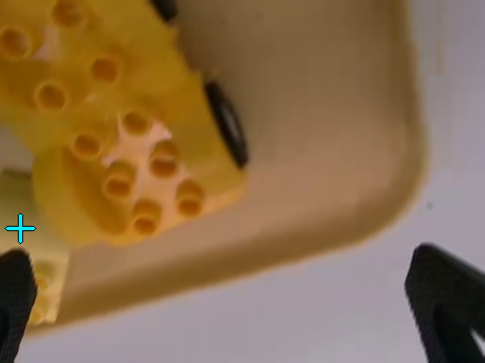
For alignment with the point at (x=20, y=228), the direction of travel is left.
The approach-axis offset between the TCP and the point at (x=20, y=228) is 3.5 centimeters.
